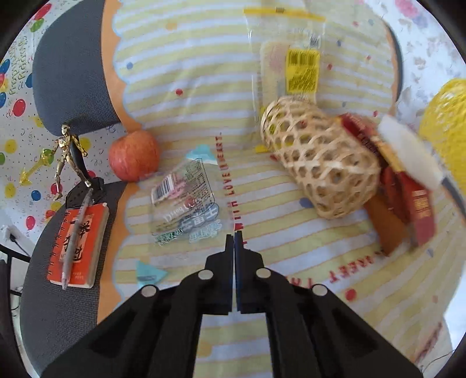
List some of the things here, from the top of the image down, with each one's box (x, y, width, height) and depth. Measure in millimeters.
1. woven bamboo basket: [260, 96, 120, 123]; 111 mm
2. red apple: [109, 130, 51, 52]; 195 mm

